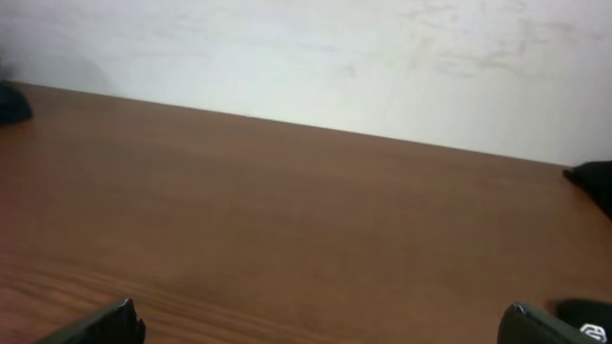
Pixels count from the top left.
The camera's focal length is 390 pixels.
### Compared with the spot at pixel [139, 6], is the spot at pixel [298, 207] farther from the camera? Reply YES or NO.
NO

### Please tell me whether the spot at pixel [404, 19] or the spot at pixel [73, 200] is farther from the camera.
spot at pixel [404, 19]

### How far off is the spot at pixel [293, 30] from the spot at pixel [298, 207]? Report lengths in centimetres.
28.5

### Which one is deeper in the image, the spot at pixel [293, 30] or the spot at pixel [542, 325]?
spot at pixel [293, 30]

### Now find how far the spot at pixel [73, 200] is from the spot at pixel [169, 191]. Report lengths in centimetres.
9.6

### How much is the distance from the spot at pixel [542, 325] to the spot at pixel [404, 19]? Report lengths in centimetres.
52.0

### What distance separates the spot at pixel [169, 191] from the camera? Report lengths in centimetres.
44.2

